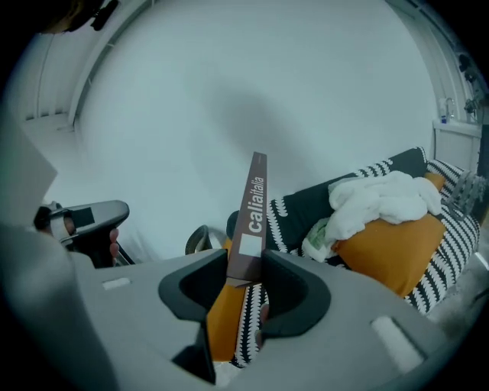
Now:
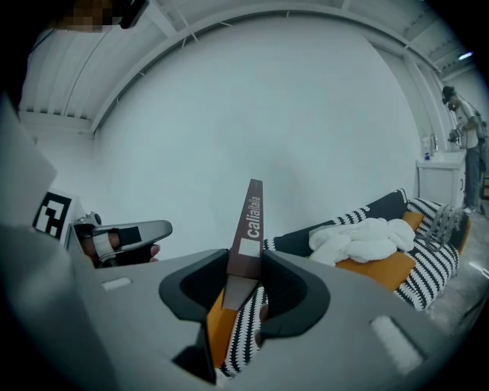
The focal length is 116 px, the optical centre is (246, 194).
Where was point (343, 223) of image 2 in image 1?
[367, 176]
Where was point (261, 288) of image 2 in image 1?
hidden
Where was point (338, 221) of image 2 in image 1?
[361, 173]
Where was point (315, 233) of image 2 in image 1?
[337, 187]
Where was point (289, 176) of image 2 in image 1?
[299, 113]
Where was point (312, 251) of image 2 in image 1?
[333, 211]
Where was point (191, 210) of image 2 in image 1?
[178, 173]
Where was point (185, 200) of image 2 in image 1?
[169, 162]
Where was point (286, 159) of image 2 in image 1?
[294, 93]
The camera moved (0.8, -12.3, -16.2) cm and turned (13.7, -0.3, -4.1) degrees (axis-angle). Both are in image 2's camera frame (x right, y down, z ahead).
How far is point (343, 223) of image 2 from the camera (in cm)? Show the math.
Match in image 1: (367, 176)
Lens distortion: too large to triangulate
Depth by eye: about 60.3 cm
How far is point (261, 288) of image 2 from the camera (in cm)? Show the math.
Match in image 1: hidden, so can't triangulate
Depth by eye: about 64.3 cm
